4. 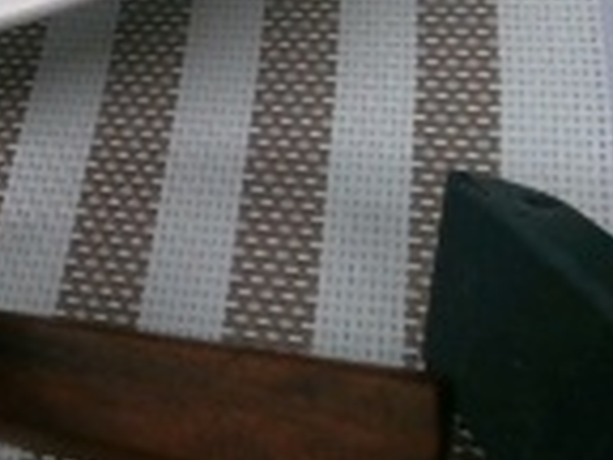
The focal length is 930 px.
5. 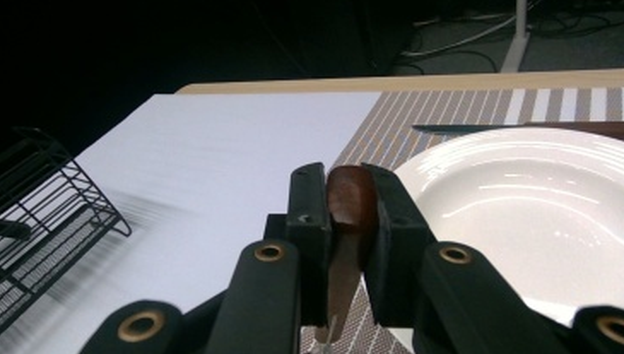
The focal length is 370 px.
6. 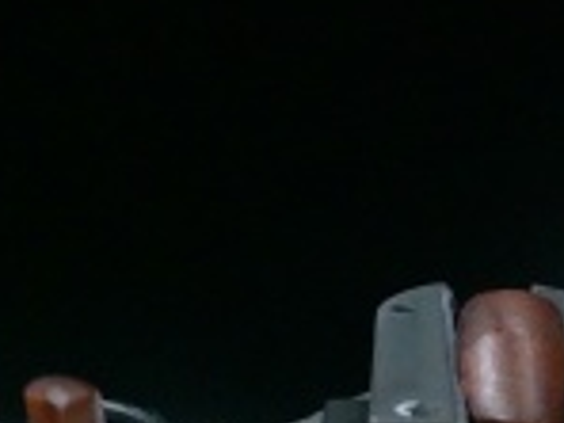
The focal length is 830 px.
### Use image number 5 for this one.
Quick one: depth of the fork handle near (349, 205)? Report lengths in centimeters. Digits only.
8.8

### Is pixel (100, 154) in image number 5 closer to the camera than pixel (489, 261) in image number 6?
Yes.

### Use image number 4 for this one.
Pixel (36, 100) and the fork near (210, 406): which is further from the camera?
pixel (36, 100)

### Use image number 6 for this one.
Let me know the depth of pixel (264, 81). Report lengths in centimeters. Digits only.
97.6

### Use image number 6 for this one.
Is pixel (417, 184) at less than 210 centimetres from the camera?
Yes.

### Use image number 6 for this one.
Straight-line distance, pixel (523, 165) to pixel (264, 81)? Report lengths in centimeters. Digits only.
37.8

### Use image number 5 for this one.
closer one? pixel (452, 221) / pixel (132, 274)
pixel (452, 221)

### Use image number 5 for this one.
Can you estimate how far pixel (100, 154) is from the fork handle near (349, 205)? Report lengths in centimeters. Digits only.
64.0

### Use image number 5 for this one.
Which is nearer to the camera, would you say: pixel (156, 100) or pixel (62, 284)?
pixel (62, 284)

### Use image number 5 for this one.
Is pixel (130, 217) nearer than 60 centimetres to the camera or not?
Yes.

